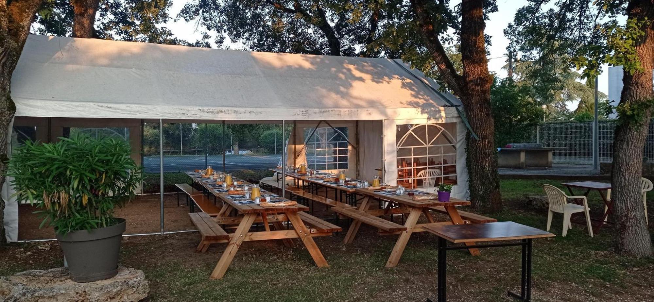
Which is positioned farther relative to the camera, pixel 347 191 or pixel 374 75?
pixel 374 75

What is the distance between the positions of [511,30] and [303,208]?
23.3 feet

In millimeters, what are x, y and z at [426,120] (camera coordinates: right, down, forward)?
(1690, -523, 7984)

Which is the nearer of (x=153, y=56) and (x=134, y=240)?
(x=134, y=240)

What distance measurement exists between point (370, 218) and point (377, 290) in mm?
1363

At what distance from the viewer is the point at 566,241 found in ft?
19.2

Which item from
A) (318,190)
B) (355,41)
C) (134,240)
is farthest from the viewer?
(355,41)

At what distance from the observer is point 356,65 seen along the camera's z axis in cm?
934

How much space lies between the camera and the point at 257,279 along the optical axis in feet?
14.5

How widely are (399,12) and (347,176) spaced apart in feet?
12.4

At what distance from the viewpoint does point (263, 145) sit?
25.5m

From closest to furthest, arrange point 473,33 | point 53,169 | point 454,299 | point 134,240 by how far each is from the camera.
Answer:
point 53,169
point 454,299
point 134,240
point 473,33

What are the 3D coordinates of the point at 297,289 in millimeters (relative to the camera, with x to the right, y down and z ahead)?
(-262, 1216, 4133)

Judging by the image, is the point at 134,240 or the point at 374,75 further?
the point at 374,75

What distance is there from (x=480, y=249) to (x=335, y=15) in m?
10.5

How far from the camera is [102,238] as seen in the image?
361 cm

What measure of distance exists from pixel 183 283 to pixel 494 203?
548 centimetres

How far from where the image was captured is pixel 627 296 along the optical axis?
3963mm

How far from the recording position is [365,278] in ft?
14.7

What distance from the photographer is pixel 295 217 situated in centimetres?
479

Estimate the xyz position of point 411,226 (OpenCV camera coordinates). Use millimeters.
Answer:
(907, 813, 5047)

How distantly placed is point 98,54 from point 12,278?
4702 mm

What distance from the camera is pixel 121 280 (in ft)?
11.7
